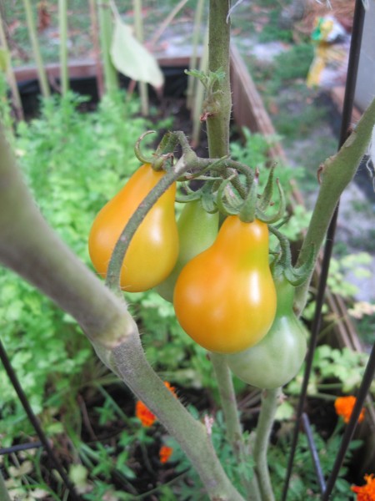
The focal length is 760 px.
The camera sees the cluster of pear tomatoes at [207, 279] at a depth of 26.0 centimeters.
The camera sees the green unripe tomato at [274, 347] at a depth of 28.4 centimeters.
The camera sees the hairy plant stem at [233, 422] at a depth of 37.3 centimeters.
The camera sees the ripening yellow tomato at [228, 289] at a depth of 25.9 centimeters.
